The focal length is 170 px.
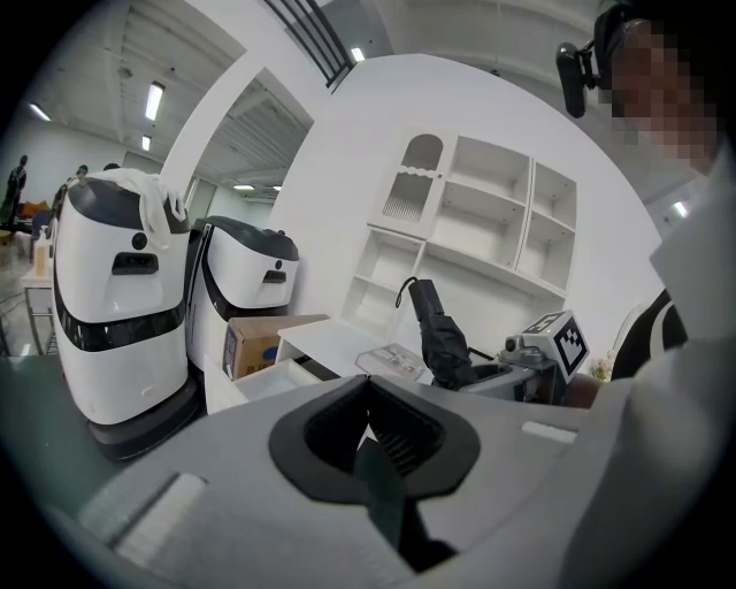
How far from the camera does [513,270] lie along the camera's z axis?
0.61m

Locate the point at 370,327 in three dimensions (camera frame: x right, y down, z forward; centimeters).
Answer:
(1.5, 19.6, 95.5)

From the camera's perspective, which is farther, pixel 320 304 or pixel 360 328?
pixel 320 304

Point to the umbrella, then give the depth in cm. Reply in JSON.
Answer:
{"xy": [443, 341], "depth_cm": 17.9}

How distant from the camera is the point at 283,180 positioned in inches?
135.95

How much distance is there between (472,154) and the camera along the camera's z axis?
76.4 cm

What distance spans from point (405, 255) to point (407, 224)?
0.28 m

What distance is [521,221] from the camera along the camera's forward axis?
0.61 meters

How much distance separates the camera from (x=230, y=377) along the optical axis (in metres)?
0.58

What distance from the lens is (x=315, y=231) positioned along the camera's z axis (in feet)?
4.08

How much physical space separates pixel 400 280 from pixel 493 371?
0.85 metres

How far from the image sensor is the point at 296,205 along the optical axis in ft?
4.38

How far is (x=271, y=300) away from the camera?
0.93 meters

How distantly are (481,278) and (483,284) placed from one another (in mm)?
35

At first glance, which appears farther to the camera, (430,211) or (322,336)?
(430,211)

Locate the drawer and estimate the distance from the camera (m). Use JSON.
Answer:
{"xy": [269, 380], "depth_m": 0.511}

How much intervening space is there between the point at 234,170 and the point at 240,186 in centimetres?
68.2

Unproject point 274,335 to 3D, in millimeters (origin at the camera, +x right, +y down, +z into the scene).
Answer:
(-386, 177, 651)

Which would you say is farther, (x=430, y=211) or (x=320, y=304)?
(x=320, y=304)
